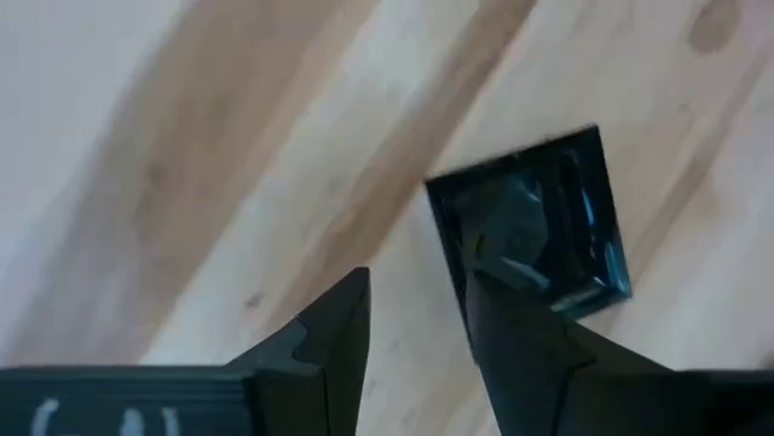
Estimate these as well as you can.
Measured along the approach axis, the fingertips are short of the small glossy black square plate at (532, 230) by 0.8 inches.
In the plane perpendicular to the gripper's axis, the tool must move to align with the small glossy black square plate by 1.4 inches to the right and 0.4 inches up.
